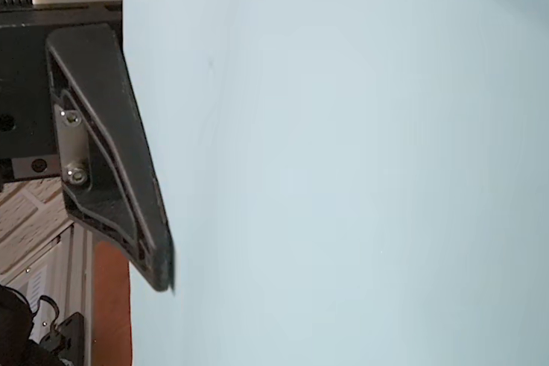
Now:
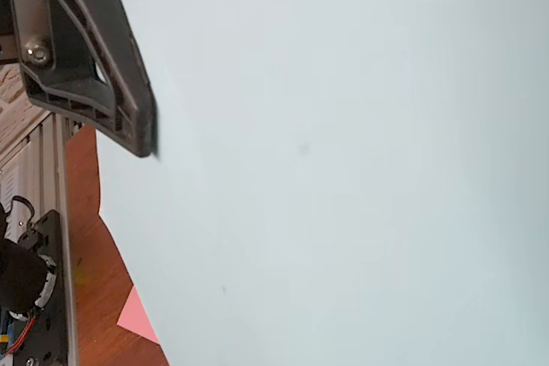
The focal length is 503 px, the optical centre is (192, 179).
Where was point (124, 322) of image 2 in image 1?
out of view
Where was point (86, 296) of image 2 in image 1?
out of view
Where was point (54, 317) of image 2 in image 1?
out of view
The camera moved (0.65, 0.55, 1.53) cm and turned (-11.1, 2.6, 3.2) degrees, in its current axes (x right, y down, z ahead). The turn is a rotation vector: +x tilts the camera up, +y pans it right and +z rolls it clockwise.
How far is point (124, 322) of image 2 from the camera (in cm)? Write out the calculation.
Match in image 1: out of view, so can't triangulate
Estimated depth ≈ 46.0 cm
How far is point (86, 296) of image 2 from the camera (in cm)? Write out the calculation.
Match in image 1: out of view, so can't triangulate
Estimated depth ≈ 51.5 cm
